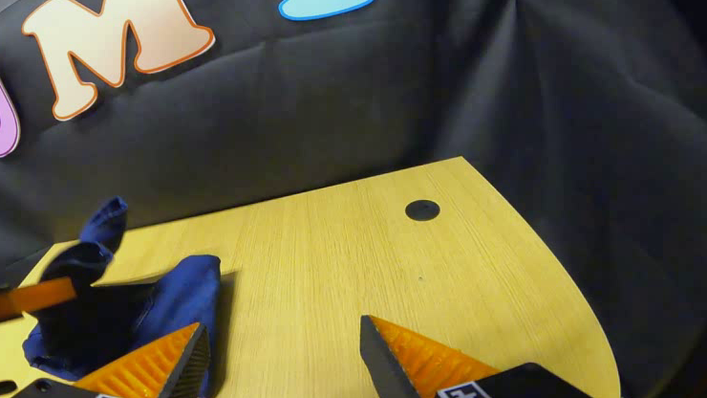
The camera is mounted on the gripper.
Checking the folded jeans at pixel 166,303 against the spot at pixel 360,187, the one with less depth is the folded jeans at pixel 166,303.
Along the camera's viewing axis, the spot at pixel 45,156 is 43.0 centimetres out.
The camera is separated from the spot at pixel 194,294 by 37.0 centimetres.
Along the camera's viewing axis, the spot at pixel 310,178 is 63.1 centimetres out.
The folded jeans at pixel 166,303 lies at a distance from the spot at pixel 45,156 of about 52.9 centimetres.
The Euclidean distance from the spot at pixel 194,294 to the spot at pixel 416,287 measures 30.5 centimetres.
From where the picture was taken, the spot at pixel 281,177 is about 61.5 centimetres away.
